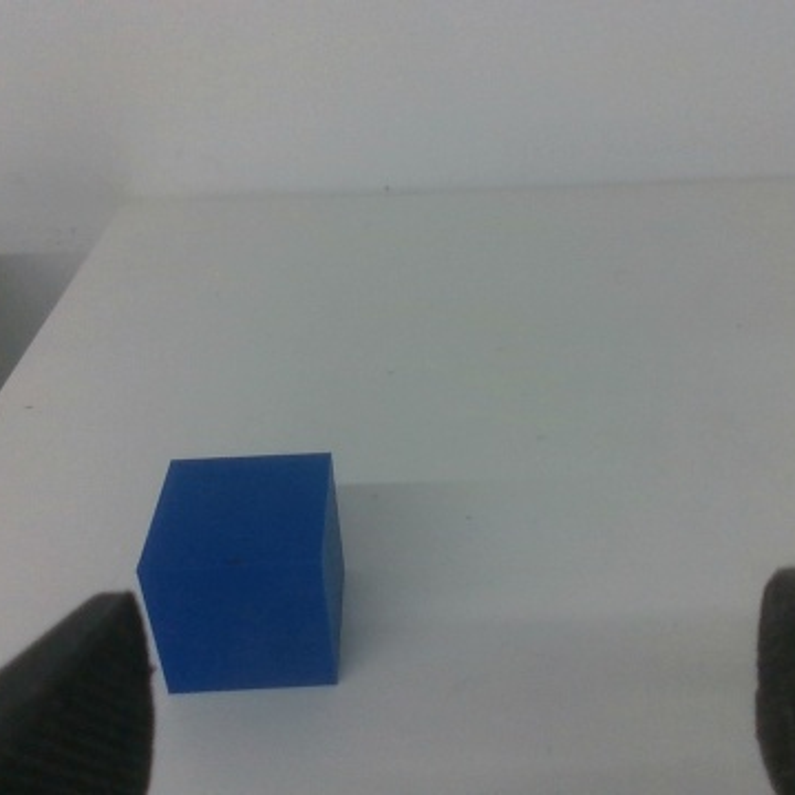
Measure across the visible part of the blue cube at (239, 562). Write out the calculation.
Physical size ≈ 6.7 cm
Edge pixels: (234, 457), (246, 686)
Apparent size = √((246 − 234)² + (686 − 457)²) = 229 px
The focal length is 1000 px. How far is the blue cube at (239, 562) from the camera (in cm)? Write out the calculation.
Depth = focal length × physical size / apparent size = 1000 × 6.7 / 229 = 29.3 cm
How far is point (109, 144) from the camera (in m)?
0.599
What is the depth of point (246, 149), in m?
0.601
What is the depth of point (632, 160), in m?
0.607
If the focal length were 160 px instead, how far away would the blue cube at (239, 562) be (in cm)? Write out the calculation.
Depth = focal length × physical size / apparent size = 160 × 6.7 / 229 = 4.7 cm
